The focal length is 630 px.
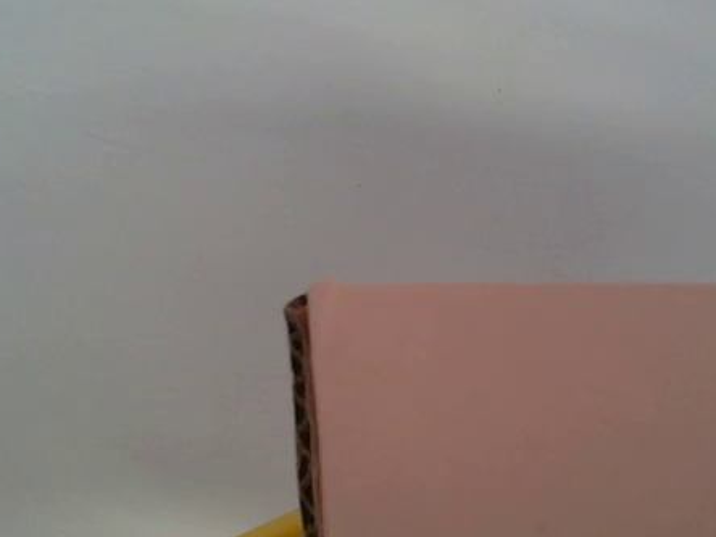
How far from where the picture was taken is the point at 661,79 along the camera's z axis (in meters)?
0.347

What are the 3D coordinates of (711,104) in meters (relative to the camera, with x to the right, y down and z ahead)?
(0.195, -0.090, 0.353)

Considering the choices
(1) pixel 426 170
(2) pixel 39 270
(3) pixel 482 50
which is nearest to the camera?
(2) pixel 39 270

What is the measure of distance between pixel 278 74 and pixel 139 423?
0.484ft

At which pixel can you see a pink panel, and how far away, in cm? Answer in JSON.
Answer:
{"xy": [586, 486], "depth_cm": 5.2}

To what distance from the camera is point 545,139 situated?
29.7cm

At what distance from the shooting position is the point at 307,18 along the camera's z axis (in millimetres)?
278

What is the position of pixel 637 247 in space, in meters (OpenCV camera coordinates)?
(0.128, -0.009, 0.290)

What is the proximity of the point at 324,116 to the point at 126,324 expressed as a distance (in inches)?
4.55

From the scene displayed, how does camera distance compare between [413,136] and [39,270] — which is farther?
[413,136]

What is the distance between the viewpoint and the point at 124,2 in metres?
0.249

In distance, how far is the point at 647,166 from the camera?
1.031ft

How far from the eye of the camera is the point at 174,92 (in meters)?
0.240

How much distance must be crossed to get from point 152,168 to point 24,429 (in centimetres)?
9.7

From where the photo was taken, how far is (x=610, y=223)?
11.42 inches

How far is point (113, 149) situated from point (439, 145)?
0.429ft

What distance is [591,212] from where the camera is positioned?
289mm

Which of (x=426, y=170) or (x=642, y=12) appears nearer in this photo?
(x=426, y=170)
